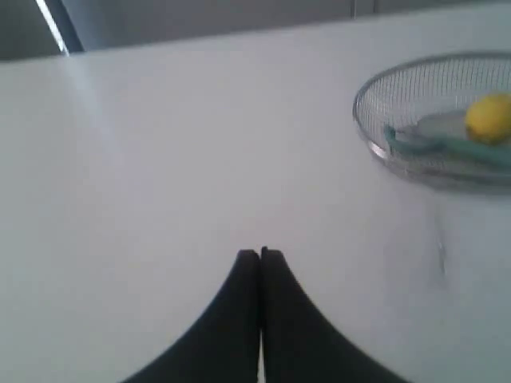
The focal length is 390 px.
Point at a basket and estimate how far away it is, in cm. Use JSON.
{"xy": [362, 131], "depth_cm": 46.7}
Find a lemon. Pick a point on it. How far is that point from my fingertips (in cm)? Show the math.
Where the fingertips would meet: pixel (259, 278), depth ~ 12.0 cm
Lemon: pixel (490, 117), depth ~ 45.7 cm
Forward = object depth - fingertip depth = 45.7 - 12.0 = 33.7 cm
Right of the fingertips ~ 27.0 cm
Down from the fingertips ~ -9.6 cm
Distance = sqrt(forward**2 + right**2 + down**2) = sqrt(33.7**2 + 27.0**2 + (-9.6)**2) = 44.2 cm
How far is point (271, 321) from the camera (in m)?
0.080
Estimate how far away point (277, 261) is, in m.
0.112
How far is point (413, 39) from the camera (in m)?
0.706
